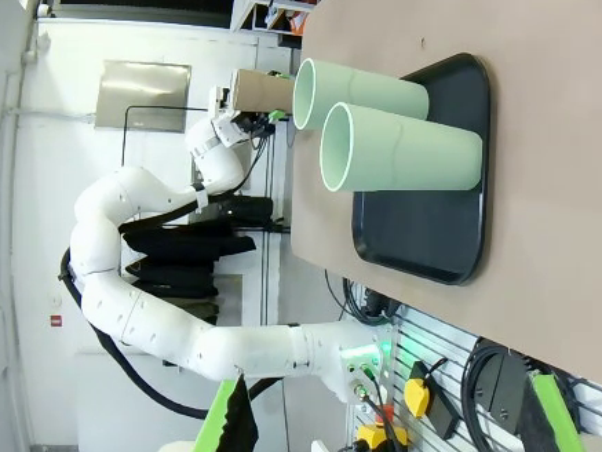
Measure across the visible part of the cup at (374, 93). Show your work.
Real size ≈ 17.1 cm
Edge pixels: (294, 93), (427, 93)
Apparent size = 427 - 294 = 133 px
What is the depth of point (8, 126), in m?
3.15
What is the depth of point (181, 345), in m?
0.90
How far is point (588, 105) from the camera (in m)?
0.39
